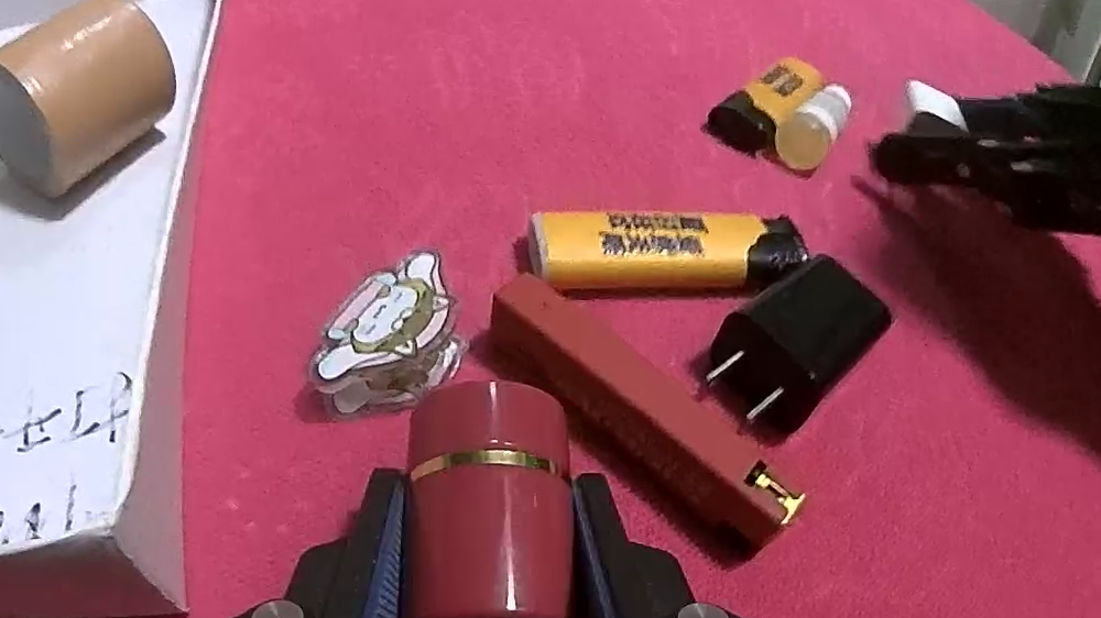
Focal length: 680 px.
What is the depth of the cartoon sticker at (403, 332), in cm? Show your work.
True size ≈ 3.4 cm
Edges: (312, 383), (453, 305)
Size in the image = sqrt((453 - 312)^2 + (383 - 305)^2) = 161 px
Depth = focal length * true size / size in the image = 680 * 3.4 / 161 = 14.4 cm
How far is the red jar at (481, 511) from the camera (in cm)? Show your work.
True size ≈ 2.6 cm
Edges: (407, 511), (573, 513)
Size in the image = sqrt((573 - 407)^2 + (513 - 511)^2) = 166 px
Depth = focal length * true size / size in the image = 680 * 2.6 / 166 = 10.7 cm
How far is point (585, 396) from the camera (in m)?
0.142
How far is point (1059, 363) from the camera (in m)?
0.175
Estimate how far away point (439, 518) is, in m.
0.100
